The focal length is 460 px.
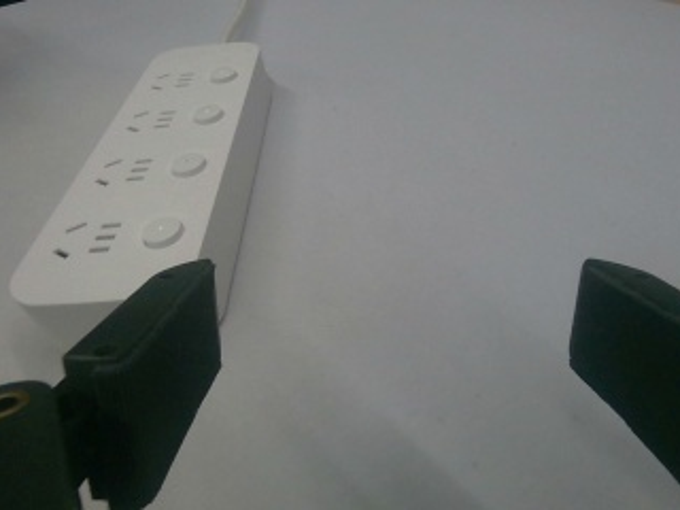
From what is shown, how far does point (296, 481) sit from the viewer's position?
13.8 centimetres

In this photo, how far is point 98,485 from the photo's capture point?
6.6 centimetres

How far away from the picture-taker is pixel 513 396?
150mm

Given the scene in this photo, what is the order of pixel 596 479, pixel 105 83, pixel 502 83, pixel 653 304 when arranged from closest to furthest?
pixel 653 304
pixel 596 479
pixel 502 83
pixel 105 83

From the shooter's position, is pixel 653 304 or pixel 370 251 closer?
pixel 653 304

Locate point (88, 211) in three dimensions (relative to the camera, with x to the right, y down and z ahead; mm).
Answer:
(-101, -18, 185)

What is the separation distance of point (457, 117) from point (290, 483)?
0.213 m

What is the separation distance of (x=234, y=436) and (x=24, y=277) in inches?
3.70

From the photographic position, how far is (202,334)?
8.7cm

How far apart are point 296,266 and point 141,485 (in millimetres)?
135

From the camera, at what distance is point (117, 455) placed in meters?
0.064

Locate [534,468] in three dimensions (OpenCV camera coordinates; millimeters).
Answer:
(57, 63, 134)

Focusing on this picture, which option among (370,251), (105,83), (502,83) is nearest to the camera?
(370,251)

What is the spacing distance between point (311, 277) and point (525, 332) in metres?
0.086

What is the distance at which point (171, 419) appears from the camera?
0.074 metres

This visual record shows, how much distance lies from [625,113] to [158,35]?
36.4cm

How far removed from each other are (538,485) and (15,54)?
19.27 inches

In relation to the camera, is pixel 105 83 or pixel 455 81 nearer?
pixel 455 81

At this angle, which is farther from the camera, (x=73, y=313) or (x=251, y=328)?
(x=251, y=328)

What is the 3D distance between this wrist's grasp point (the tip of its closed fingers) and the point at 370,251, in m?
0.088

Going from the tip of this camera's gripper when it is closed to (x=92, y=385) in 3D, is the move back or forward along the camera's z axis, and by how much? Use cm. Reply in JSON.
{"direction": "back", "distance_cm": 5.0}

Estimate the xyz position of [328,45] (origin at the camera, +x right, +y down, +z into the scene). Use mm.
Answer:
(-9, -159, 349)

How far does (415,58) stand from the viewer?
32.2cm

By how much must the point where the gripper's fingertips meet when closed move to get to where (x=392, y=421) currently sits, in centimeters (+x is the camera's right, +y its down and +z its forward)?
(0.7, 4.7, 3.6)

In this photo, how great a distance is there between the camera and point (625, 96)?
0.879ft

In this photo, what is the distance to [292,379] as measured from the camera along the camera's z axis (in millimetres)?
161

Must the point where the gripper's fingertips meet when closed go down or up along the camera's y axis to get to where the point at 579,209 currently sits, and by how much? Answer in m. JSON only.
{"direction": "up", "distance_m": 0.027}
